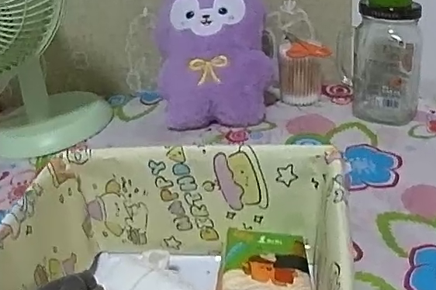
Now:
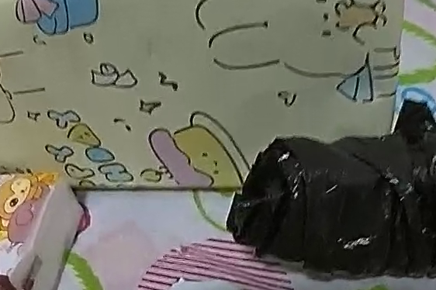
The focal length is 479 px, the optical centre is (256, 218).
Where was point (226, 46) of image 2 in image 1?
out of view
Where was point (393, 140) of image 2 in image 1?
out of view
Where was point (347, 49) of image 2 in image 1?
out of view
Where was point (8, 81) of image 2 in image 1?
out of view
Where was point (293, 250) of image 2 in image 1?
out of view
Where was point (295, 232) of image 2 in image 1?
out of view
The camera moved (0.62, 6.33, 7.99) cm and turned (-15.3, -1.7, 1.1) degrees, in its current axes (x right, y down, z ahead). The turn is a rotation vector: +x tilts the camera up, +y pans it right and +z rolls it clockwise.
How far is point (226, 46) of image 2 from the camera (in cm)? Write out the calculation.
Same point in image 1: out of view, so can't triangulate
Estimated depth ≈ 12.9 cm
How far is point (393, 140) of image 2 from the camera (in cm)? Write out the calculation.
Same point in image 1: out of view, so can't triangulate
Estimated depth ≈ 14.2 cm
